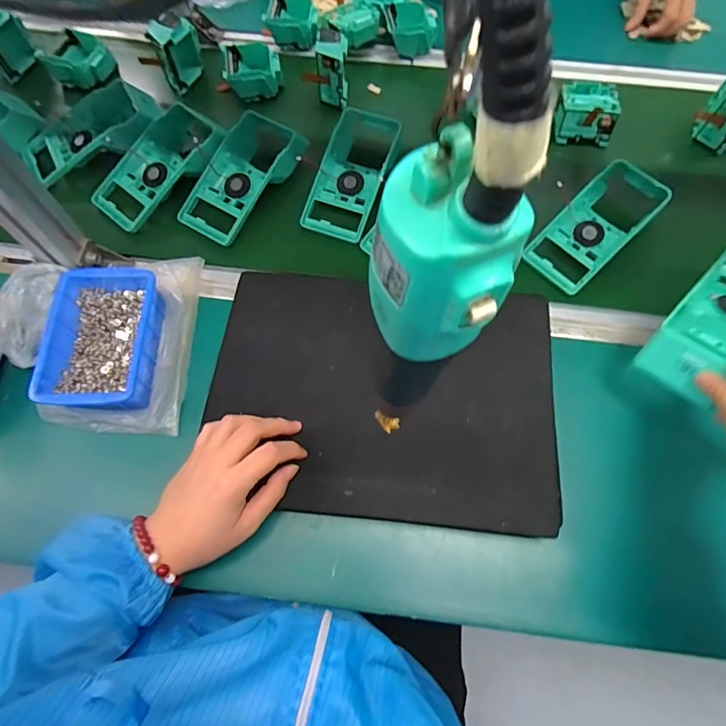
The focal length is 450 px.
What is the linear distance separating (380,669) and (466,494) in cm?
16.2

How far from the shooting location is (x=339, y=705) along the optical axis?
0.963 feet

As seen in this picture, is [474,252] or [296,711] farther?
[296,711]

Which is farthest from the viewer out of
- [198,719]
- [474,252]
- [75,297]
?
[75,297]

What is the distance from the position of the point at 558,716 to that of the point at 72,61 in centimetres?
120.3

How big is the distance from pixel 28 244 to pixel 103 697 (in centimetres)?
44.0

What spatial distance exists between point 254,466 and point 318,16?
70.6 cm

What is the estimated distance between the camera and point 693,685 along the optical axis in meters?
0.59

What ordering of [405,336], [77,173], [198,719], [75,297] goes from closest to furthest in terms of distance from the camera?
[405,336] < [198,719] < [75,297] < [77,173]

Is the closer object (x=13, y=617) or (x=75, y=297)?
(x=13, y=617)

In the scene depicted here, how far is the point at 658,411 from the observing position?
488 mm

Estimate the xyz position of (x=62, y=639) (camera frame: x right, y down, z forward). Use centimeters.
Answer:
(-22.5, 20.7, 33.8)

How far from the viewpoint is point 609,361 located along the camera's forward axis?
1.676 ft

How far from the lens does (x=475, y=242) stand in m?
0.10

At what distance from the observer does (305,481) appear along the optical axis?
0.42 metres

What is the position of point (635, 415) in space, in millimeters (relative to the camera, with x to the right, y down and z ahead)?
(299, 58, 494)

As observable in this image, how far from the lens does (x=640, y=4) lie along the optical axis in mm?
713

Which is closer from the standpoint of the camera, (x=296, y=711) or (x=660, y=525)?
(x=296, y=711)

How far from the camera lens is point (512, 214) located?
0.328 feet

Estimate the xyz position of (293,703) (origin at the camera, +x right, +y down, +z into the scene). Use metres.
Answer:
(-0.044, 0.218, 0.289)

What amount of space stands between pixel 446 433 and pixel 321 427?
4.86 inches

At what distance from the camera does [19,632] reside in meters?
0.33

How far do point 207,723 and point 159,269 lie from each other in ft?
1.41
